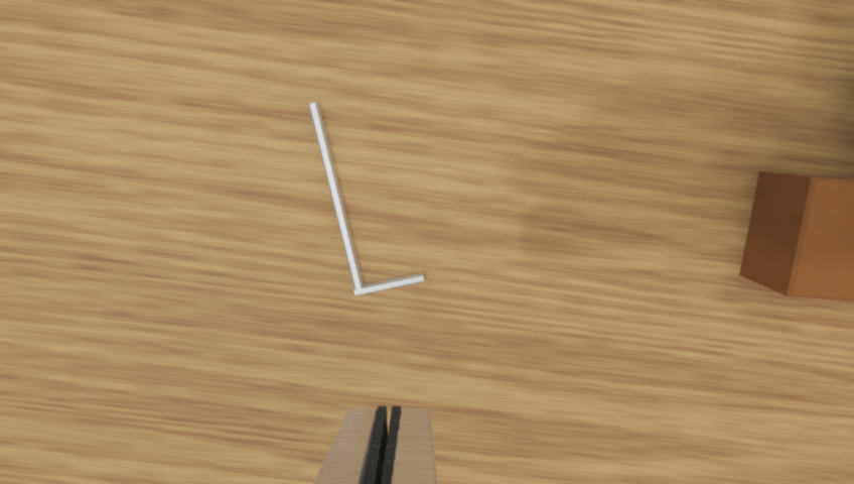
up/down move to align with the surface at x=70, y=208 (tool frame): Up 34mm
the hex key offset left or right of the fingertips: Left 26mm
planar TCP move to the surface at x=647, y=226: Right 95mm; up 26mm
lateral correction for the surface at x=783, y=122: Right
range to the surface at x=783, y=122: 215mm
